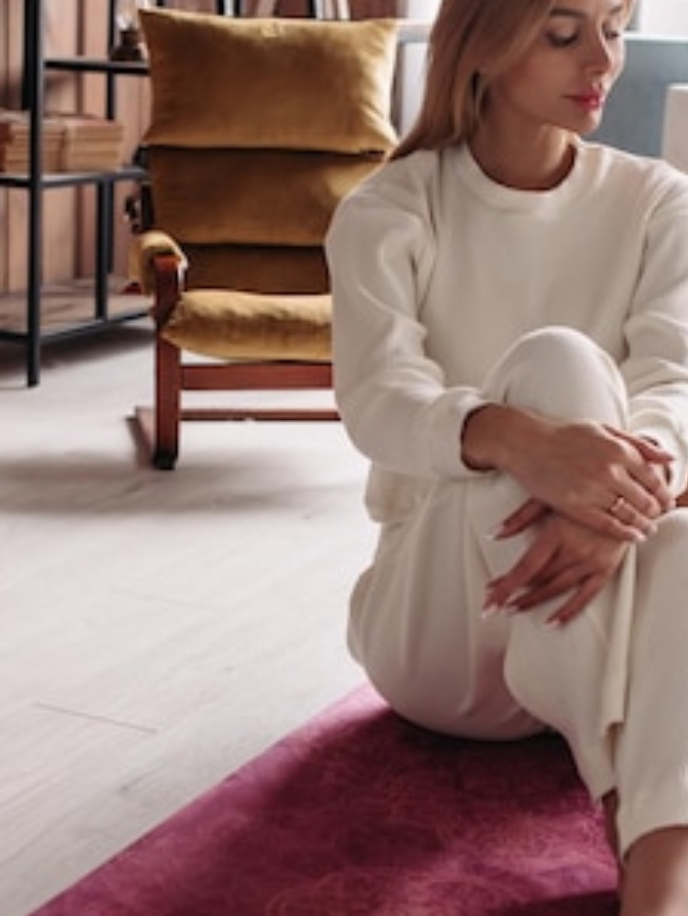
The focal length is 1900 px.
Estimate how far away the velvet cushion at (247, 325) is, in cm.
333.0
